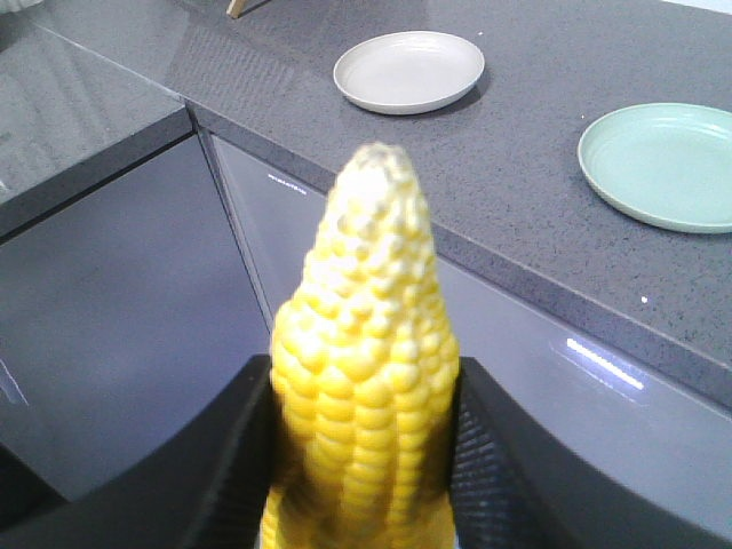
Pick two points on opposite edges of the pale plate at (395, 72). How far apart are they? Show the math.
True span: about 19.5 cm
Endpoints: (333, 72), (480, 72)
Span in the image = 480 - 333 = 147 px
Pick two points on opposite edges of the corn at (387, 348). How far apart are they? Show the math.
True span: about 3.6 cm
Endpoints: (271, 345), (458, 350)
Span in the image = sqrt((458 - 271)^2 + (350 - 345)^2) = 187 px
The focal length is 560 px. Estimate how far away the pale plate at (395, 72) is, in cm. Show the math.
Depth = focal length * true span / span in the image = 560 * 19.5 / 147 = 74.3 cm
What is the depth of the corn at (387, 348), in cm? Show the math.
Depth = focal length * true span / span in the image = 560 * 3.6 / 187 = 10.8 cm
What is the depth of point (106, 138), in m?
0.758
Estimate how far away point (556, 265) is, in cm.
51.8
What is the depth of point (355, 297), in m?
0.098
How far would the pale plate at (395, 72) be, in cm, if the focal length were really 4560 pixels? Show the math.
Depth = focal length * true span / span in the image = 4560 * 19.5 / 147 = 604.9 cm
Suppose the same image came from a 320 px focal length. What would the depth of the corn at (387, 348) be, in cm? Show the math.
Depth = focal length * true span / span in the image = 320 * 3.6 / 187 = 6.2 cm
